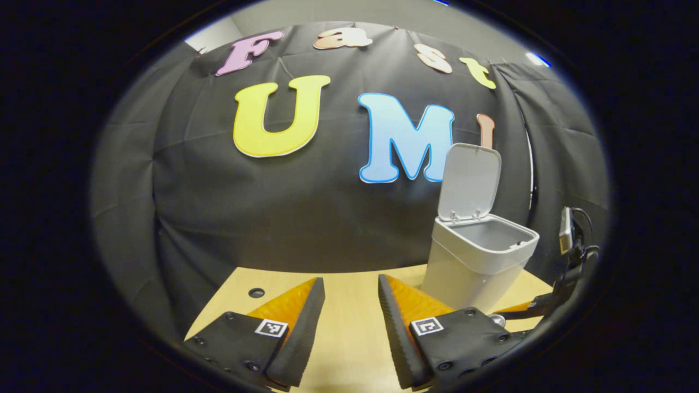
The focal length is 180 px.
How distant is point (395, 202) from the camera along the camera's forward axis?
0.558 m

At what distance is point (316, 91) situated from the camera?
47.0cm

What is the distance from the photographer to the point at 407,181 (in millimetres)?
550

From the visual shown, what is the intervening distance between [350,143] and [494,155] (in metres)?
0.452

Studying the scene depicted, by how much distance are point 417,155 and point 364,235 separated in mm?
355

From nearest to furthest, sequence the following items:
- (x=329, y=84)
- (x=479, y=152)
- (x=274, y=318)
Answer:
(x=274, y=318) → (x=479, y=152) → (x=329, y=84)

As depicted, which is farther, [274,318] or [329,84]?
[329,84]

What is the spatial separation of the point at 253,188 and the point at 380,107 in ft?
1.700

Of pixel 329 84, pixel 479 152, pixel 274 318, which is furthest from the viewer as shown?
pixel 329 84

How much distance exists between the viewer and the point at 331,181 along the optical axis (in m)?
0.534

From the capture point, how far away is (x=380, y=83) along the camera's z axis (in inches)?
19.18

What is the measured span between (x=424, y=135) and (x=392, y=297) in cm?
59.0

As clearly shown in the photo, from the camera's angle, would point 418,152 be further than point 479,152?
Yes

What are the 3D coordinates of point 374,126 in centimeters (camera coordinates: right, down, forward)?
(8.0, -28.1, 50.5)

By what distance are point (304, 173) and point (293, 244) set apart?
272 millimetres

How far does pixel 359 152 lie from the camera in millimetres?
525

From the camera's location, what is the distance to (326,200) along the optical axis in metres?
0.543

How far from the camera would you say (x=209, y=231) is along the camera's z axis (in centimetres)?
51.5

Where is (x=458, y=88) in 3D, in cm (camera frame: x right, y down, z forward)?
(49.6, -59.6, 51.0)

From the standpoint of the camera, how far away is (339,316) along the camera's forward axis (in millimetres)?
393

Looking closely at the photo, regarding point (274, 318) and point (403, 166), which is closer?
point (274, 318)

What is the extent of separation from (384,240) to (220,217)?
1.975 feet

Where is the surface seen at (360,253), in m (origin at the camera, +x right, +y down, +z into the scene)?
(0.039, 0.201, 0.594)
